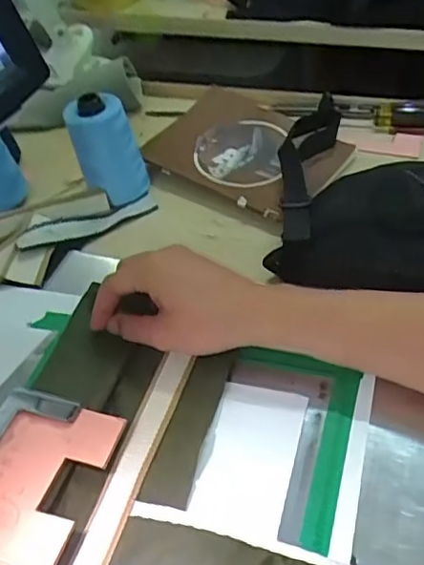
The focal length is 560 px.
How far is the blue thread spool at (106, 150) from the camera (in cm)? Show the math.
Endpoints: (85, 93), (127, 204)
Real size: about 12.1 cm
Size in the image = sqrt((127 - 85)^2 + (204 - 93)^2) = 119 px
Depth = focal length * real size / size in the image = 560 * 12.1 / 119 = 56.9 cm
